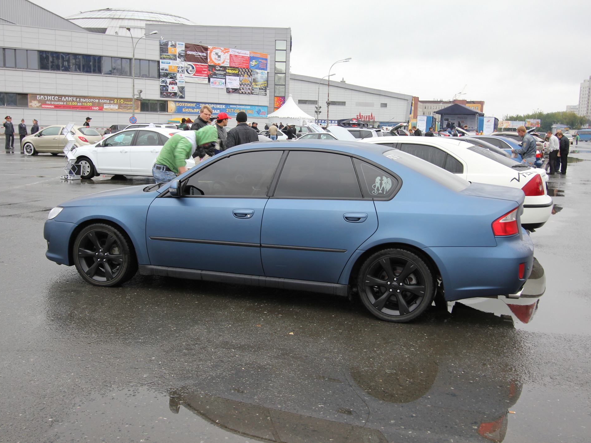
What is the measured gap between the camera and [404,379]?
3396 millimetres

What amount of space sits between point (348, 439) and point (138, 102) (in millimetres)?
57431

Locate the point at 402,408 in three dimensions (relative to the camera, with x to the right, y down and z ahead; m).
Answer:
(0.65, 1.12, 3.02)

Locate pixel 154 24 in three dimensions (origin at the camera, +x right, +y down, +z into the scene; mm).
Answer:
(-19681, -27499, 70270)

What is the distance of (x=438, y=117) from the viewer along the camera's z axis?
4790cm

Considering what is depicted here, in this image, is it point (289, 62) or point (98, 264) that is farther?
point (289, 62)

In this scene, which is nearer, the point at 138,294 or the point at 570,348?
the point at 570,348

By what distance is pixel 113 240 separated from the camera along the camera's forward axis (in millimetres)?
5090

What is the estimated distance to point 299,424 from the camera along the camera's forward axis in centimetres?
283

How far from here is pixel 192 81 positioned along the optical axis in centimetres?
5791

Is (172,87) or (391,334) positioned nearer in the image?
(391,334)

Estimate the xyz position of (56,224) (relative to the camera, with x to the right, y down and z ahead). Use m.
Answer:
(-2.50, 0.03, 5.25)

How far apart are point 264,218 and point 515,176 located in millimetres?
4627

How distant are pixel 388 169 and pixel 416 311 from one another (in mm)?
1260

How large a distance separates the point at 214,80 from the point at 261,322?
57696 mm

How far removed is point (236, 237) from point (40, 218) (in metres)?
5.71

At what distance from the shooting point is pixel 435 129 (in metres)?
46.3

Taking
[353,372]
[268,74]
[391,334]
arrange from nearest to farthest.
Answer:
[353,372] < [391,334] < [268,74]

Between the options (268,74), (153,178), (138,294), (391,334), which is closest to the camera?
(391,334)

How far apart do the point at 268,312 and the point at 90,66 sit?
5680 centimetres

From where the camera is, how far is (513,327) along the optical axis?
4.39m

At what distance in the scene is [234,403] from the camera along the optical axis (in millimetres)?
3030

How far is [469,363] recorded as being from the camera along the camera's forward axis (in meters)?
3.68
